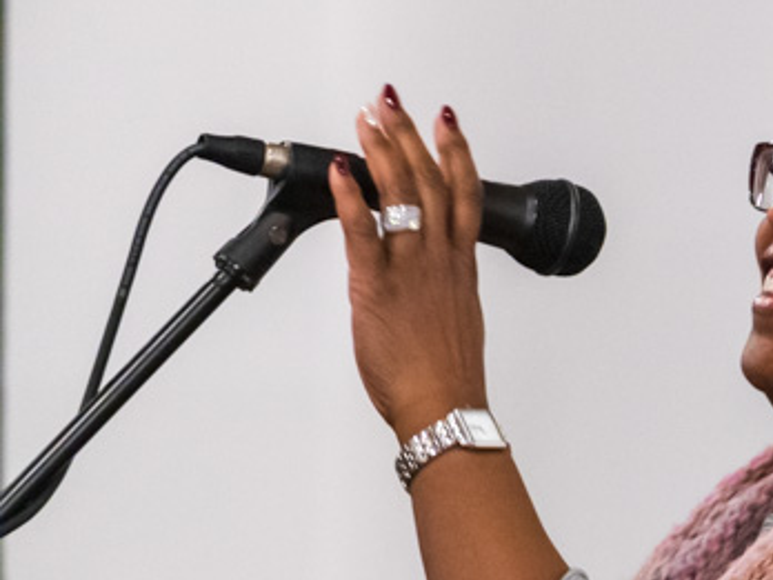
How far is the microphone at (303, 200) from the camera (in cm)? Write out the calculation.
Edges: (227, 241), (605, 241)
Real size across the view ≈ 18.6 cm
Size in the image = 605 - 227 = 378 px
Focal length ≈ 7550 px
Distance = focal length * real size / size in the image = 7550 * 18.6 / 378 = 371.5 cm
